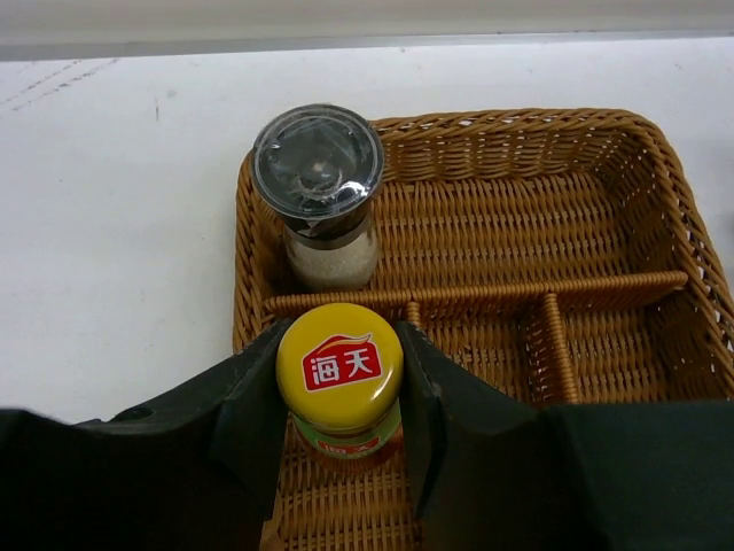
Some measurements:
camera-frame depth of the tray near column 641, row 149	12.1 inches
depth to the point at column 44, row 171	14.7 inches
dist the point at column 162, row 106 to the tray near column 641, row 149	15.2 inches
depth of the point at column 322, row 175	8.1 inches
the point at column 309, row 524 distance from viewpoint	10.7 inches
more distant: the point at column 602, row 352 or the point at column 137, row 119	the point at column 137, row 119
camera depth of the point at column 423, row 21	16.8 inches
